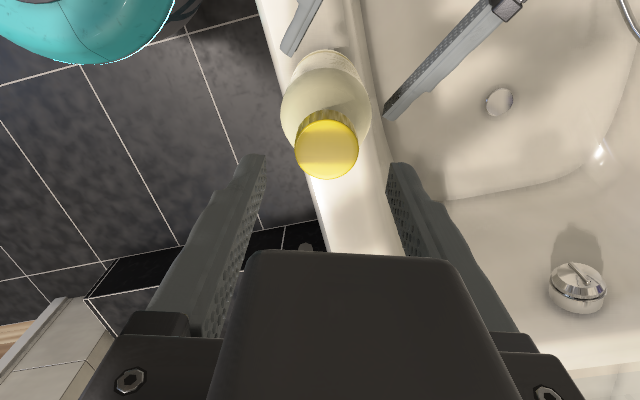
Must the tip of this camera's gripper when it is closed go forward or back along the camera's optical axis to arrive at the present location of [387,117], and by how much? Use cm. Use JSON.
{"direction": "forward", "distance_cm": 10.1}

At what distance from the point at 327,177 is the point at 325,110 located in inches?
1.50

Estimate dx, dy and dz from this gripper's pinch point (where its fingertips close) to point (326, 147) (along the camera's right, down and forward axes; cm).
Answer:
(0.0, -1.6, 2.2)

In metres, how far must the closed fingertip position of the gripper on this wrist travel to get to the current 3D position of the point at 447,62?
0.12

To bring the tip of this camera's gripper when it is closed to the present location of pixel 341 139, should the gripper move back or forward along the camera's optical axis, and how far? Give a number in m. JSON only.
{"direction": "forward", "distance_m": 0.020}

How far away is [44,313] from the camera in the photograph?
1.23 meters

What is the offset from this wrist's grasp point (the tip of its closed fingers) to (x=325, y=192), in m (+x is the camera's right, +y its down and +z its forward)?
(0.003, 0.004, 0.242)

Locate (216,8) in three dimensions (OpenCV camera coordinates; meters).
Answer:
(-0.245, -0.454, 0.814)

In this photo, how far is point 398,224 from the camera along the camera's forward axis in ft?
0.46

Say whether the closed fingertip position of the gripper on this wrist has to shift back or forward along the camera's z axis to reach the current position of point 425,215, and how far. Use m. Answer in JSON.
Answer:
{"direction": "back", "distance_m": 0.046}

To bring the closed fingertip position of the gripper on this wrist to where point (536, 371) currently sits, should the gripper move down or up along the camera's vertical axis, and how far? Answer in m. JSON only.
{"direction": "down", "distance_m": 0.043}

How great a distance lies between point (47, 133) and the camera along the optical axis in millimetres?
973

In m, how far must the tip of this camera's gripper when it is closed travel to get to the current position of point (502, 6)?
0.14

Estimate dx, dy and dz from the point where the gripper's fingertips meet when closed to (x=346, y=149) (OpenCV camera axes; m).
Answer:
(0.011, -0.015, 0.022)

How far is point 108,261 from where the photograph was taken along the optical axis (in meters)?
1.21

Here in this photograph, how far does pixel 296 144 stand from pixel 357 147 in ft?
0.11

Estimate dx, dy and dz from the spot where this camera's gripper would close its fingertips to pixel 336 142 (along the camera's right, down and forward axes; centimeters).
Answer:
(0.6, -1.9, 2.0)

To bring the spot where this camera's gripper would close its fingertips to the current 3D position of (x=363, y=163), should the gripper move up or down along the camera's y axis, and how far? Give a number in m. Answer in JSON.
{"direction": "up", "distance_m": 0.029}

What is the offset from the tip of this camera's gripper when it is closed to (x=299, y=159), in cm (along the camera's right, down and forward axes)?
(-1.5, -1.0, 2.6)

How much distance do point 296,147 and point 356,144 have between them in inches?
1.30
